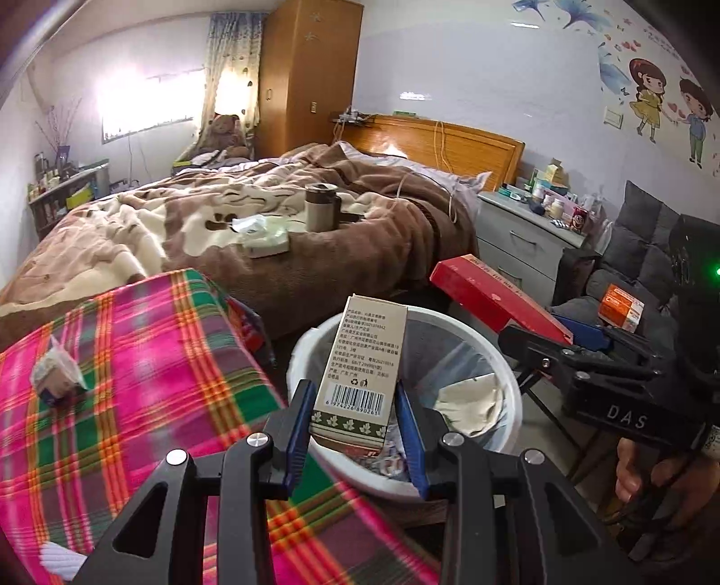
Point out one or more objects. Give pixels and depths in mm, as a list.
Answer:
- beige carton (360, 365): 114 mm
- white bin (508, 392): 262 mm

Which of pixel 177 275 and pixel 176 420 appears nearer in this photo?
pixel 176 420

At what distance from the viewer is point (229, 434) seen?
199mm

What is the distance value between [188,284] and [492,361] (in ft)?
1.39

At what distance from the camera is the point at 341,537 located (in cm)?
14.7

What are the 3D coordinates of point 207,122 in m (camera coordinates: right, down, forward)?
(-1.282, -1.657, 1.676)

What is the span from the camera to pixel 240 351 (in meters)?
0.28

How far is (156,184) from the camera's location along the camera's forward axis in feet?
3.43

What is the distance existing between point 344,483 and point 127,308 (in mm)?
361

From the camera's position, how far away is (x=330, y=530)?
15.0 centimetres

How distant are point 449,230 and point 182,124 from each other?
2448 millimetres

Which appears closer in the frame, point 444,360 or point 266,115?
point 444,360

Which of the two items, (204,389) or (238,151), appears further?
(238,151)

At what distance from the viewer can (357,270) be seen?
2.189 feet

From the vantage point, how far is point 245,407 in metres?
0.22

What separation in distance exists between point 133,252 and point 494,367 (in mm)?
786

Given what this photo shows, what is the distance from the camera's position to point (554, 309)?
516 mm

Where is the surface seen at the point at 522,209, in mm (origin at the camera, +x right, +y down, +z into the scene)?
(543, -349, 748)
